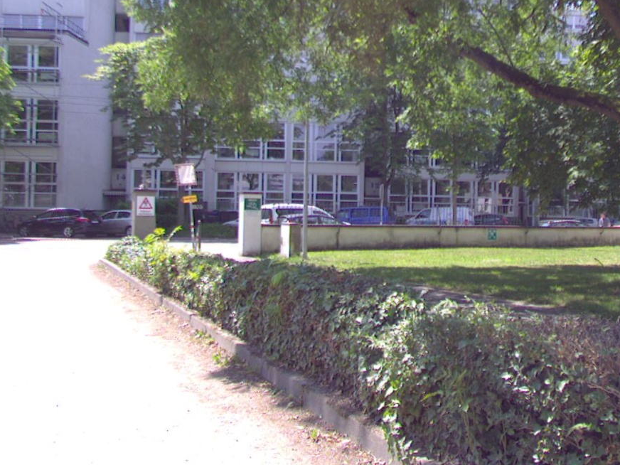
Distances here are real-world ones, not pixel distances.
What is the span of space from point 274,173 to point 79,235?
1809 cm

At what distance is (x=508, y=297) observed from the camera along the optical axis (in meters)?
9.94

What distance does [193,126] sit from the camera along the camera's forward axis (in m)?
39.7

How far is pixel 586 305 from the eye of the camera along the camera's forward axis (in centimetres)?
869

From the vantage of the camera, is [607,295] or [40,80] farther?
[40,80]

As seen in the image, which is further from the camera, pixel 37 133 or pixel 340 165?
pixel 340 165

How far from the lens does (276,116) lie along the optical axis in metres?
16.1

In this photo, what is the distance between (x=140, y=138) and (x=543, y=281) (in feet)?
115

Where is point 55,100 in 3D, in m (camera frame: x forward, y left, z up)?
(45.63, 15.16, 7.84)

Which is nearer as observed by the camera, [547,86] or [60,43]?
[547,86]

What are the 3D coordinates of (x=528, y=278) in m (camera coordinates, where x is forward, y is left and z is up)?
(12.93, -4.12, -0.84)

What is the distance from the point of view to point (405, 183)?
56.4m

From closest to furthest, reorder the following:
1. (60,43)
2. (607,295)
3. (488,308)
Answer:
(488,308), (607,295), (60,43)

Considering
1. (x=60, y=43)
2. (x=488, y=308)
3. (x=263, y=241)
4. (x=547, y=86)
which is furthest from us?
(x=60, y=43)

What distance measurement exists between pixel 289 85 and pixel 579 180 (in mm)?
6239

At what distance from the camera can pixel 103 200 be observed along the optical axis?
52.5 m

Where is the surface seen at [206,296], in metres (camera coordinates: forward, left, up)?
(8.53, 1.15, -0.70)

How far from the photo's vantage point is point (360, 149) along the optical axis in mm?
49130

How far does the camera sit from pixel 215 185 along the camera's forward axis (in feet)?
177

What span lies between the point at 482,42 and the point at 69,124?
38.4 meters

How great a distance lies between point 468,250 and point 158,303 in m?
15.4

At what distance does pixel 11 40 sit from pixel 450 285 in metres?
41.0

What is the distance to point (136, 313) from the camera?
1022 cm
